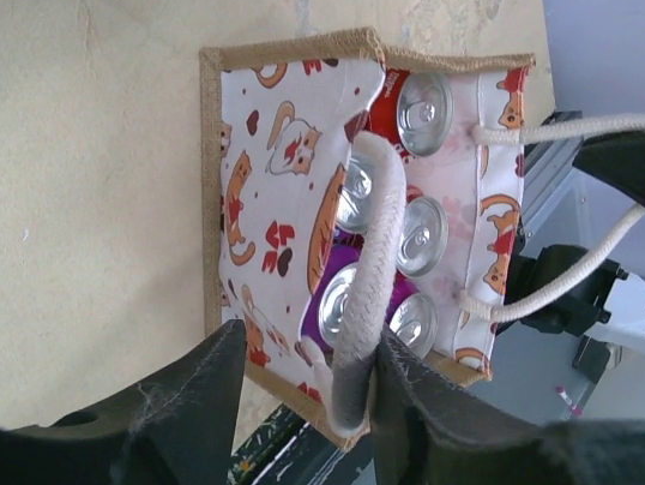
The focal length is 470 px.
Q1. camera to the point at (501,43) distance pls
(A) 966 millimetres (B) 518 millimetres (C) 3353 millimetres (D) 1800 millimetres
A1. B

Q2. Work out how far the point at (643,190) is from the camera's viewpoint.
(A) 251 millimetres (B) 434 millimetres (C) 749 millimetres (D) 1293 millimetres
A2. A

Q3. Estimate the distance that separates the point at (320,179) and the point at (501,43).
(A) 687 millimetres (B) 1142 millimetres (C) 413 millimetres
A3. C

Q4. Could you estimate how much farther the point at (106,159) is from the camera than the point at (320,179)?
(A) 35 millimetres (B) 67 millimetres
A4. B

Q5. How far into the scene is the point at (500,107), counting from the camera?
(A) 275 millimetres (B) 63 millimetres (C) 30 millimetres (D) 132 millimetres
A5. A

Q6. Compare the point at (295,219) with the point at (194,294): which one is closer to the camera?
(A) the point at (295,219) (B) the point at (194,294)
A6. A

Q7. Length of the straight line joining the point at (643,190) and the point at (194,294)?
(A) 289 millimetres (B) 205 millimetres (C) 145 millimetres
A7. A

